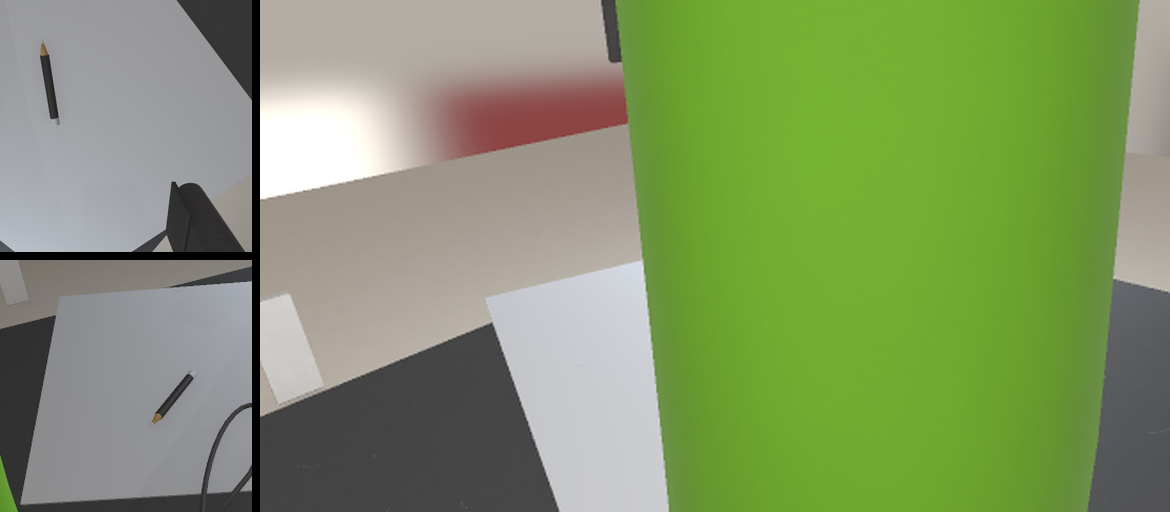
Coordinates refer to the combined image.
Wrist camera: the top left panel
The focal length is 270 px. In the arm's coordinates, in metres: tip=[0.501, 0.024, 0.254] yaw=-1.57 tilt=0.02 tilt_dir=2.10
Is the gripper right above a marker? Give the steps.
Marker: at (49, 85)
Going straight down, the gripper lands at: (83, 69)
Gap right in the picture ≈ -0.043 m
Gap up in the picture ≈ -0.018 m
Picture right, in the arm's axes = (cos(yaw), sin(yaw)) = (cos(-1.57), sin(-1.57)) = (0.001, -1.000)
Picture up, in the arm's axes = (-sin(yaw), cos(yaw)) = (1.000, 0.001)
Move = gap right × picture right + gap up × picture up = -0.043 × (0.001, -1.000) + (-0.018) × (1.000, 0.001) = (-0.018, 0.043) m
Target = tip + move = (0.501, 0.024) + (-0.018, 0.043) = (0.483, 0.067) m
Distance to move = √((-0.018)² + 0.043²) = 0.047 m
Lined up (within 0.02 m)? 0.047 ≥ 0.02, so no
